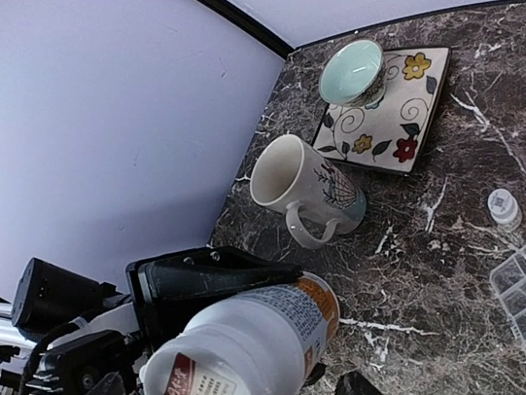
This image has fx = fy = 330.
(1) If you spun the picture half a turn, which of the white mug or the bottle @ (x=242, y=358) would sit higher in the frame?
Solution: the bottle
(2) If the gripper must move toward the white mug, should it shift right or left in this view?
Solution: right
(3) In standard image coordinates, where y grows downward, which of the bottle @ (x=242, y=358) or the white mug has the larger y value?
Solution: the bottle
